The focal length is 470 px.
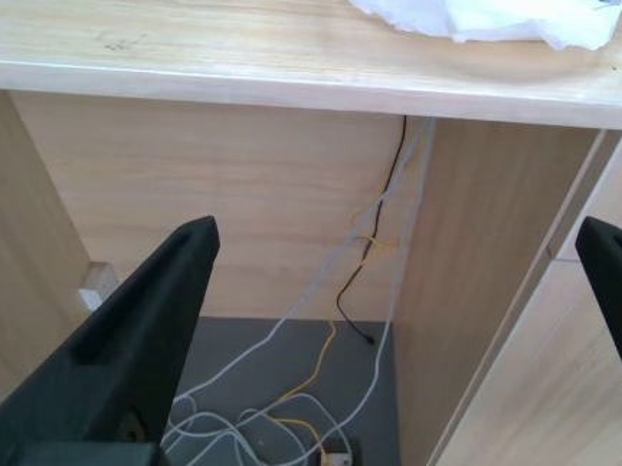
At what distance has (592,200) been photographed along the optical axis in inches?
13.06

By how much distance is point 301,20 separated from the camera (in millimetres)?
359

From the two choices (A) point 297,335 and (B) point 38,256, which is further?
(A) point 297,335

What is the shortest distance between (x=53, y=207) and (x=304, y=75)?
89.2 centimetres

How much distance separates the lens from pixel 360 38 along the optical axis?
337 millimetres

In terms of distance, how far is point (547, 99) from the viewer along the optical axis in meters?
0.28

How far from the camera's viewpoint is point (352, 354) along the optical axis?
47.13 inches

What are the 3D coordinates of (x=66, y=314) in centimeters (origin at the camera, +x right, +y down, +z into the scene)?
(-50.9, 17.2, 106.1)

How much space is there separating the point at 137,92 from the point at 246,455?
95.8cm

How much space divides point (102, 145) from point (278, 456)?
2.417 ft

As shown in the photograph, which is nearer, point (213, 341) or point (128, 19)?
point (128, 19)

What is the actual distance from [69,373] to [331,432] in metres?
1.09

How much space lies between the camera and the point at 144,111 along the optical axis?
888mm

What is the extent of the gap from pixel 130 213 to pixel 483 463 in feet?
2.77

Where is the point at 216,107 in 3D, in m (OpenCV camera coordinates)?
(-0.162, -0.221, 0.869)

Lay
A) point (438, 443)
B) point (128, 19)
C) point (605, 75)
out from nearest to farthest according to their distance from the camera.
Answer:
1. point (605, 75)
2. point (128, 19)
3. point (438, 443)

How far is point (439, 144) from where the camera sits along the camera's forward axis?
0.78 m

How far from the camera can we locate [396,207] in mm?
977

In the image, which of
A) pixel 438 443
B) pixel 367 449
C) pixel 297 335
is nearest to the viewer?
pixel 438 443

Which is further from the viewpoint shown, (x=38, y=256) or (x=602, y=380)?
(x=38, y=256)

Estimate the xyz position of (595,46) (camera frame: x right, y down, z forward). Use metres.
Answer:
(0.190, -0.125, 0.302)

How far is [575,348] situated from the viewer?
0.47 metres

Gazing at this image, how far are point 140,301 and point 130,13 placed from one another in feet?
1.04
